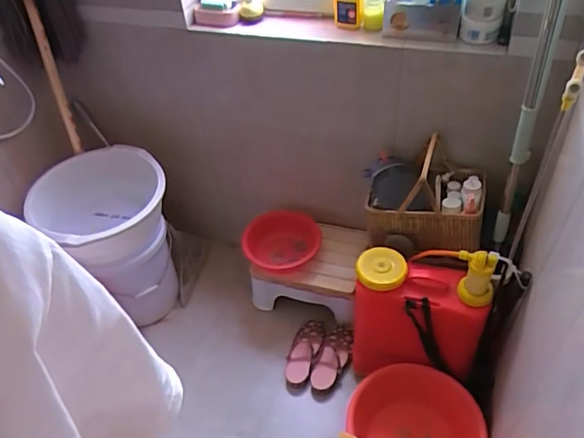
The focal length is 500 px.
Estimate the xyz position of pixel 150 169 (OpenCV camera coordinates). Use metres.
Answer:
(-0.441, -0.153, 1.552)

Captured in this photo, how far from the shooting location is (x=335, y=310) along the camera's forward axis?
1.626m

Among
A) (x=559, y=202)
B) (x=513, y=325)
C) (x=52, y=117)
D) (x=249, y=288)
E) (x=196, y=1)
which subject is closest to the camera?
(x=559, y=202)

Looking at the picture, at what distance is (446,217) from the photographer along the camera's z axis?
1291 millimetres

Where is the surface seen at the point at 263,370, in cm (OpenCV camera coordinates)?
(-8.9, 47.7, 156.3)

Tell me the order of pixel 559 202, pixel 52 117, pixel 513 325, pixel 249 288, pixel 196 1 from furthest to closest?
pixel 249 288
pixel 52 117
pixel 196 1
pixel 513 325
pixel 559 202

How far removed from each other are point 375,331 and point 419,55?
75.5 cm

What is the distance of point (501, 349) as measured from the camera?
50.49 inches

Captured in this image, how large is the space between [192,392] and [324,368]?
0.406m

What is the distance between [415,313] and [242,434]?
602mm

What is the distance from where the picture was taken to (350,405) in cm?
145.9

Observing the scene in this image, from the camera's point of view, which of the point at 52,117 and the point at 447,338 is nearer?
the point at 447,338

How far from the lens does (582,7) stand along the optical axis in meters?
1.038

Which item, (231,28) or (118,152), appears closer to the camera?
(231,28)

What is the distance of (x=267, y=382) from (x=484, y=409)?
63.3 cm

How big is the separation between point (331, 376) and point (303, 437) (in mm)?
199

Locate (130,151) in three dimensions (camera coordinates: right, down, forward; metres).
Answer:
(-0.506, -0.210, 1.557)

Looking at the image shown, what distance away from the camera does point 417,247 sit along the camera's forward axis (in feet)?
4.547

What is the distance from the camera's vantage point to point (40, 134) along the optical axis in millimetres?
1544

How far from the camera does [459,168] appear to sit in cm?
140.7

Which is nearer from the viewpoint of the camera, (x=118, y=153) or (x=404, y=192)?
(x=404, y=192)

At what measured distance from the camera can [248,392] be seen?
149.2 centimetres

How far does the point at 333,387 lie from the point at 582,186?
93.2cm
